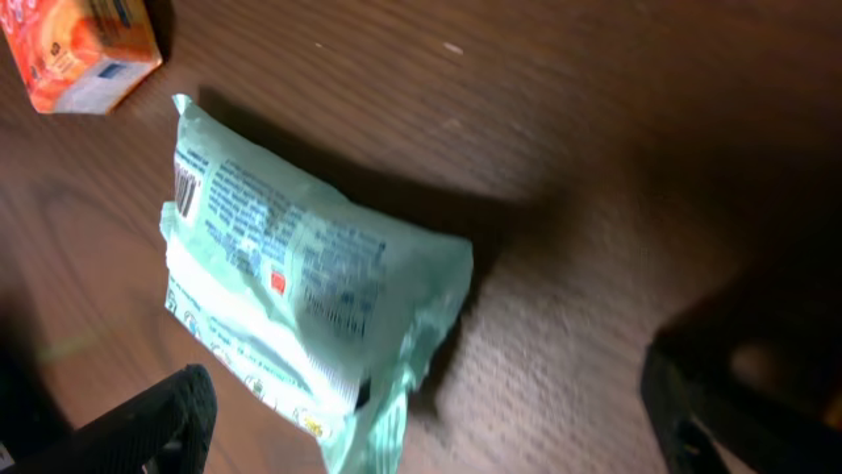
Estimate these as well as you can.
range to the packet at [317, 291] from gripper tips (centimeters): 3
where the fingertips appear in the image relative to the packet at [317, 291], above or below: below
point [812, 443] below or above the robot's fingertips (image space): below
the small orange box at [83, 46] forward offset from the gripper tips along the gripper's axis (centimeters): 8
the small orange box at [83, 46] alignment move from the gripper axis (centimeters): 11 left, 7 up
